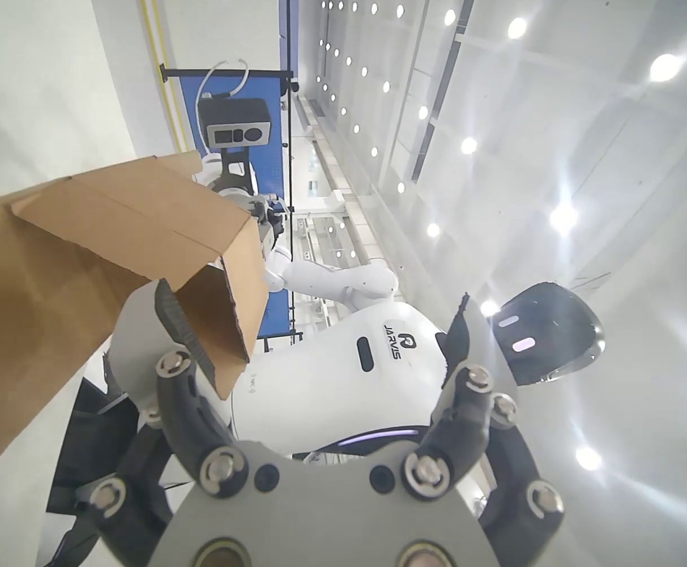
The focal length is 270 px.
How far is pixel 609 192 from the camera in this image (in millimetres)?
3523

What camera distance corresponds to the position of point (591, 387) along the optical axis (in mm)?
3443

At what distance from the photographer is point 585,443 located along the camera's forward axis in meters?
3.450

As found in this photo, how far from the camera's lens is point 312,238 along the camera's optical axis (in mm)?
6680

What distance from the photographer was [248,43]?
2288mm

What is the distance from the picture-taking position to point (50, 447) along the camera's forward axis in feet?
0.906

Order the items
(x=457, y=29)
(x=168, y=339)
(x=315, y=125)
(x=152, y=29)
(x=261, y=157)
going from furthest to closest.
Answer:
(x=315, y=125), (x=457, y=29), (x=261, y=157), (x=152, y=29), (x=168, y=339)

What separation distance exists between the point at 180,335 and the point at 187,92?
10.887 feet

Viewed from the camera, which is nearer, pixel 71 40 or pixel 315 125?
pixel 71 40

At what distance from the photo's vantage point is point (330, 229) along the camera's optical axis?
700.1 centimetres

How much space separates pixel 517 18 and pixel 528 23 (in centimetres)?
17.6

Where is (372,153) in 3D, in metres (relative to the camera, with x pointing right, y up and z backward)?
(0.724, 3.188, -6.697)

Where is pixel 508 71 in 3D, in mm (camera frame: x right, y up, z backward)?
(2516, 3213, -4045)

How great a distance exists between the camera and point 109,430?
2.135 feet

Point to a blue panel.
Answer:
(230,85)

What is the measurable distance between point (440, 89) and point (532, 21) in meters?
1.626

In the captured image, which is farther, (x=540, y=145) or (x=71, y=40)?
(x=540, y=145)

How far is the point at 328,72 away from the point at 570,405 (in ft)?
29.376
